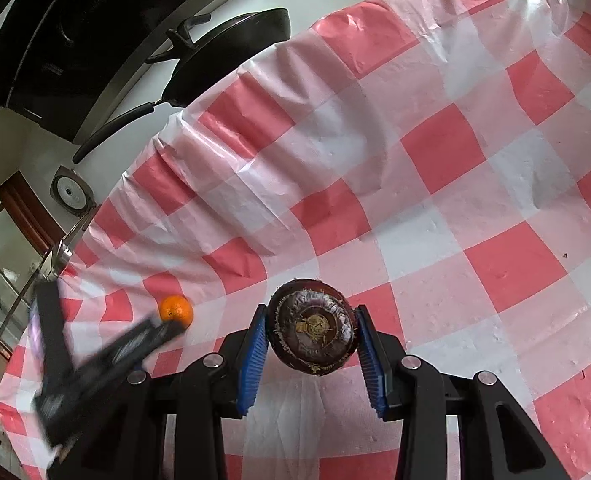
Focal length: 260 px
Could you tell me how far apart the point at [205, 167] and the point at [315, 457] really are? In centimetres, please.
around 21.3 centimetres
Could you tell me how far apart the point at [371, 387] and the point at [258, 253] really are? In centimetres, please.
around 19.6 centimetres
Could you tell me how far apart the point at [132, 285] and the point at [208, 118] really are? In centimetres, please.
around 25.0 centimetres
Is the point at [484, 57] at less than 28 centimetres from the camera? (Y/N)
Y
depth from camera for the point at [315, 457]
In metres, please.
around 0.104 metres
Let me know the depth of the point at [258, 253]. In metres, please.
around 0.258 metres
